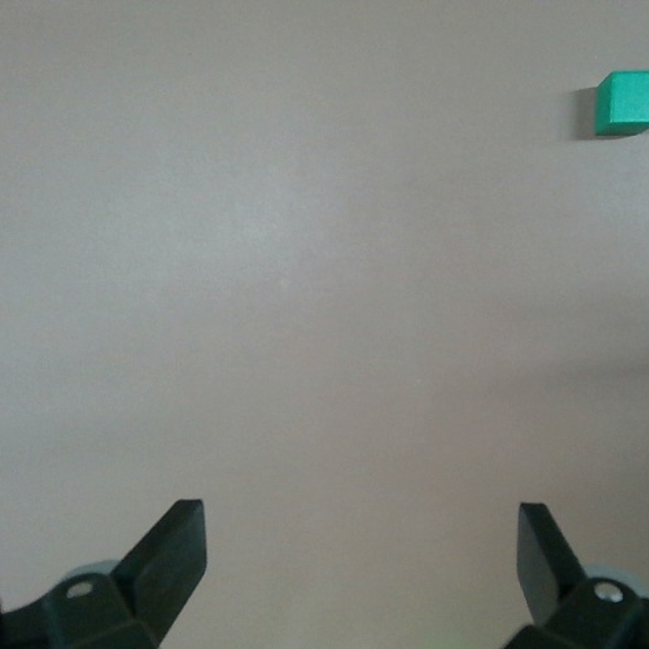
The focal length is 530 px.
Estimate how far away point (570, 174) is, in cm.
57.5
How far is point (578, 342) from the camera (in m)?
0.600
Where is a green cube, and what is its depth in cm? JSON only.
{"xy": [630, 95], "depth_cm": 51.7}
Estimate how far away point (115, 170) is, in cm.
60.5
